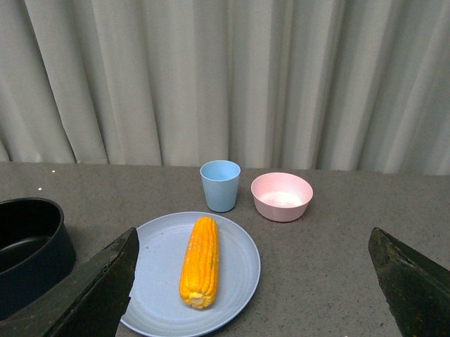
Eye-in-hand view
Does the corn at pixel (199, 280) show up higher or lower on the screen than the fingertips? In the photo, the corn at pixel (199, 280) appears lower than the fingertips.
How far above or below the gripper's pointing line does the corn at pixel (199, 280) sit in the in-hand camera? The corn at pixel (199, 280) is 23.1 centimetres down.
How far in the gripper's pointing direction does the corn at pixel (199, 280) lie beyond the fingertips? The corn at pixel (199, 280) is 16.5 centimetres ahead.
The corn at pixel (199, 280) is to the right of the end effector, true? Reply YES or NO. NO
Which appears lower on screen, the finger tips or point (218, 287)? In the photo, point (218, 287) appears lower than the finger tips.
